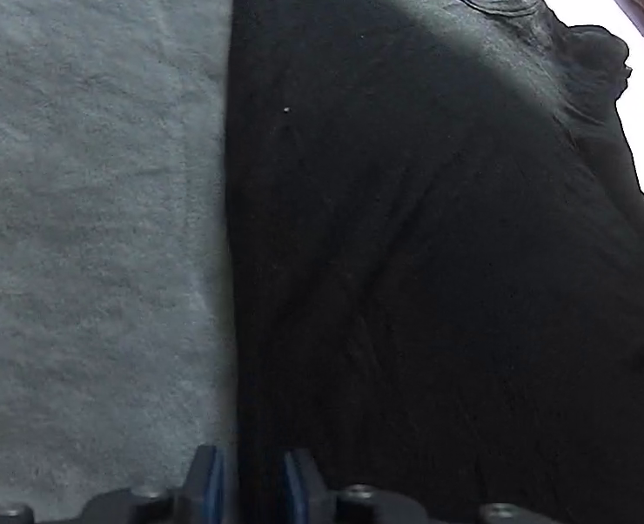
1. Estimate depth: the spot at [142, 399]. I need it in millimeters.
~154 millimeters
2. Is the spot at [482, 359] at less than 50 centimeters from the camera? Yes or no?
Yes
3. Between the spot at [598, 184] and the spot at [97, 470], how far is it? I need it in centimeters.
~36.8 centimeters
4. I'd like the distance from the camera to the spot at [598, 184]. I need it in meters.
~0.403 meters
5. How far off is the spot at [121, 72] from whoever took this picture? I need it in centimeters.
~20.6 centimeters
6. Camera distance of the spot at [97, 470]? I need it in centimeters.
~13.9 centimeters
